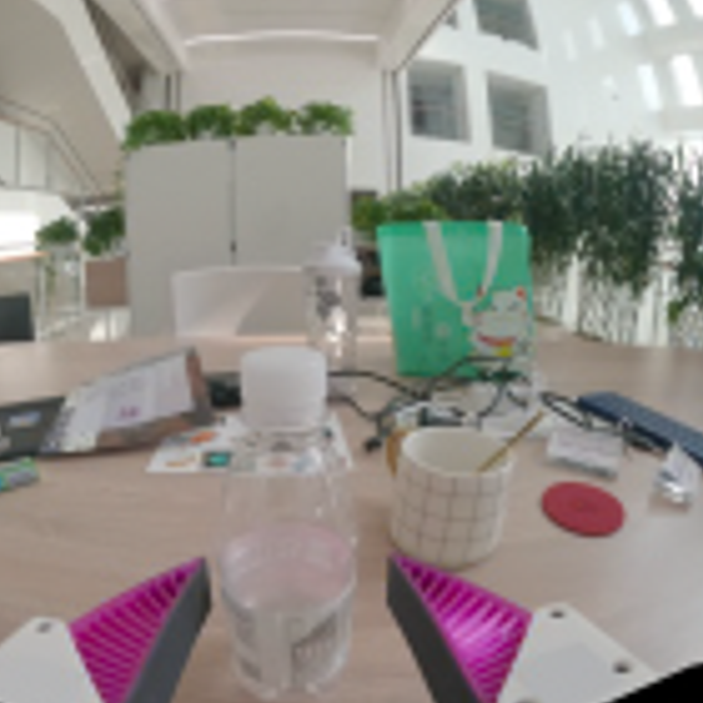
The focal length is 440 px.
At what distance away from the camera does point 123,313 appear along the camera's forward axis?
9.698 feet

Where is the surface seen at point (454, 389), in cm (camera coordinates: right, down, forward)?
(15.5, 5.4, 64.6)

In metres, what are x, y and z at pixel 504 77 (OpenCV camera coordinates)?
(2.661, -4.597, 5.883)

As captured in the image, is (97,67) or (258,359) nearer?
(258,359)

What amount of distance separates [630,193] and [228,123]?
8.970 ft

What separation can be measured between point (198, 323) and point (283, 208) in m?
1.946

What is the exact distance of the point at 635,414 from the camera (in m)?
0.550

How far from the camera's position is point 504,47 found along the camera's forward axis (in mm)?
5695

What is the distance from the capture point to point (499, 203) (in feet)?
12.334

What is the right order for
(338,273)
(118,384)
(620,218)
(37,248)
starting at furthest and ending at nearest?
(37,248), (620,218), (338,273), (118,384)

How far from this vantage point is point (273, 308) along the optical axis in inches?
43.70

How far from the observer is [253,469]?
0.145m

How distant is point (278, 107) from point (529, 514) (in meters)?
3.136

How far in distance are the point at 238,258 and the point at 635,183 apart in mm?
2698

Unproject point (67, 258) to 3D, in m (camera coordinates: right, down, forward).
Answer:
(-2.143, -0.776, 2.813)

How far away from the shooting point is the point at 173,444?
0.453 metres

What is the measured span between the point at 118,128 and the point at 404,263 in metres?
7.208

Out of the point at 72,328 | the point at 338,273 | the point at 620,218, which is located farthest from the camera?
the point at 72,328

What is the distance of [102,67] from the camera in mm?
4876

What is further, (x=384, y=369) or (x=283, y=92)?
(x=283, y=92)

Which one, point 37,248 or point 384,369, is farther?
point 37,248

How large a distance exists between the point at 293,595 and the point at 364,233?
2.969m

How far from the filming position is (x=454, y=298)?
680mm
